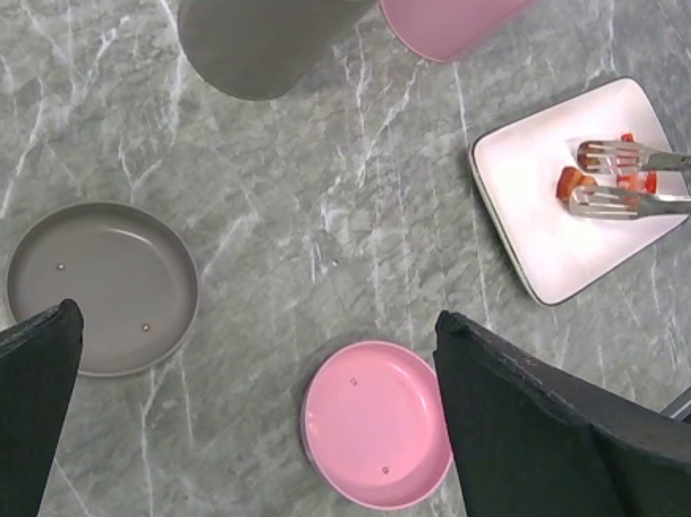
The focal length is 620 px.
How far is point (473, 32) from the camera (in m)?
0.502
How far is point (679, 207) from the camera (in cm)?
52.3
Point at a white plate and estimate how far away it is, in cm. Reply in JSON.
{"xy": [562, 252], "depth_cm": 54.0}
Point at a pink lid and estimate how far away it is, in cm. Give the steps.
Location: (372, 419)
Opposite edges: (356, 343), (390, 509)
Size in the image = √((390 − 356)² + (509 − 343)²) = 169 px
Actual size ≈ 11.2 cm
Depth = focal length × actual size ÷ size in the image = 620 × 11.2 ÷ 169 = 41.1 cm
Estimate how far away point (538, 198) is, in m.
0.548
